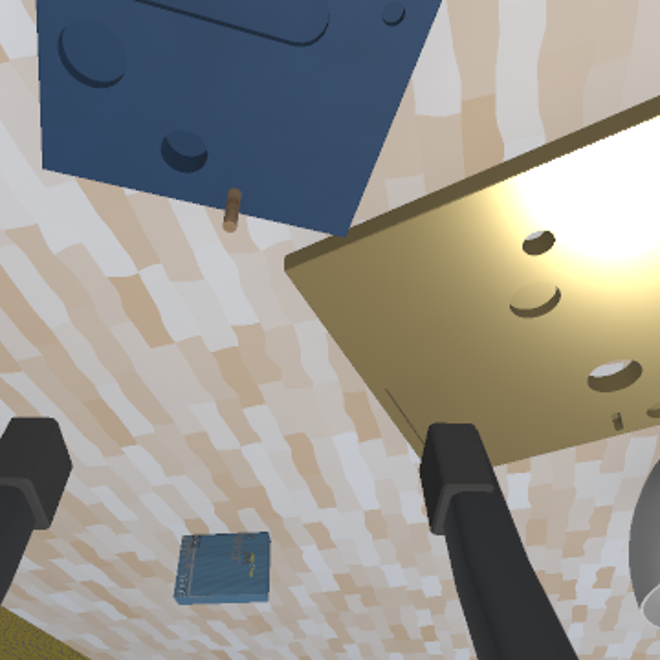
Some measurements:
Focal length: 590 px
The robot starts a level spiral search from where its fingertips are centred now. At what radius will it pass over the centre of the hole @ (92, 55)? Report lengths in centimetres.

6.3

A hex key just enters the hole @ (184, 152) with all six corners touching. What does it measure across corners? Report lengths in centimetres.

1.7

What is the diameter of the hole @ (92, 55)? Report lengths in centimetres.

2.2

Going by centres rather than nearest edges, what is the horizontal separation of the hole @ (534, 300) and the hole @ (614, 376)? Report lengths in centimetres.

7.9

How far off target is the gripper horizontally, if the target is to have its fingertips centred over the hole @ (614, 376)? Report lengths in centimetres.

22.6

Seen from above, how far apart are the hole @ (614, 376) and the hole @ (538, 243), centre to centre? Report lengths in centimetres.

10.9

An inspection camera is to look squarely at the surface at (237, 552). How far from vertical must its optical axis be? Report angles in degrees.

90

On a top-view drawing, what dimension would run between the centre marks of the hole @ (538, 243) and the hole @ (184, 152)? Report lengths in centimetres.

15.1

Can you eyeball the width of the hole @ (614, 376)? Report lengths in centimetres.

2.7

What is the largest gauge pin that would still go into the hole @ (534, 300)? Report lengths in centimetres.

2.3

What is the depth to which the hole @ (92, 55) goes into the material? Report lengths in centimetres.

0.6

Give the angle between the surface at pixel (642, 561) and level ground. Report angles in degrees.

80

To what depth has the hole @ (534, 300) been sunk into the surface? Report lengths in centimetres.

0.6

